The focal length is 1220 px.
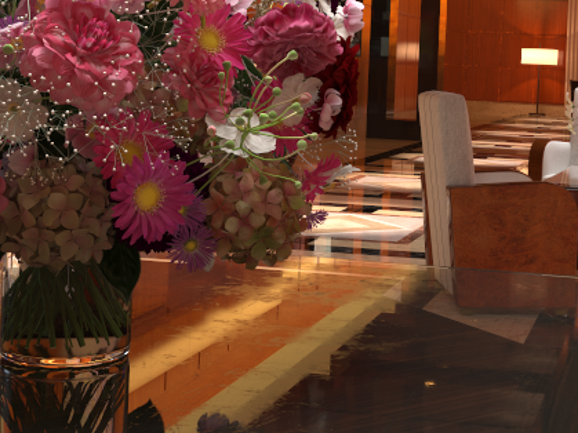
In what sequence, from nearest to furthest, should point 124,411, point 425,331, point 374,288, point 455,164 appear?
1. point 124,411
2. point 425,331
3. point 374,288
4. point 455,164

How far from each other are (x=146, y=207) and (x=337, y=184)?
9.57 metres

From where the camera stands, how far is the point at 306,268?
205 centimetres

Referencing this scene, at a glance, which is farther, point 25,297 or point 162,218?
point 25,297

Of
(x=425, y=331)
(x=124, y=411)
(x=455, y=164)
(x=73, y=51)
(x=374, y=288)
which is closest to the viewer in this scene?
(x=73, y=51)

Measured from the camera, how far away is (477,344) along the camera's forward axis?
5.01 feet

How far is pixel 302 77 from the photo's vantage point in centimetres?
128

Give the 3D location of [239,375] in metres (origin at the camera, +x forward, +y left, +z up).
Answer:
(1.36, 0.05, -0.17)

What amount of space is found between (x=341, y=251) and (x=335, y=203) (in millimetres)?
2319

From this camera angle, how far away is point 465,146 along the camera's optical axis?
5.20 metres

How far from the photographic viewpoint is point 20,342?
1.38m

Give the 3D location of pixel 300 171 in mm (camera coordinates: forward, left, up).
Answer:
(11789, -108, 430)

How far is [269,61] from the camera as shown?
126 centimetres

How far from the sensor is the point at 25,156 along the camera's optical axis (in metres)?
1.12

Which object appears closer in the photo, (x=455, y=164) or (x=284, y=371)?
(x=284, y=371)

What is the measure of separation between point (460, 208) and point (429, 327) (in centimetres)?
355

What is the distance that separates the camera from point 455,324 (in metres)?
1.63

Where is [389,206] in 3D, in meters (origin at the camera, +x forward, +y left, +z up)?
(9.23, -0.76, 0.08)

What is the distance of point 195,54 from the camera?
3.99 feet

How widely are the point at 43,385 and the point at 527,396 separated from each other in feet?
1.64

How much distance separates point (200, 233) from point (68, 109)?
0.58 feet

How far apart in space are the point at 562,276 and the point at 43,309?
96 centimetres
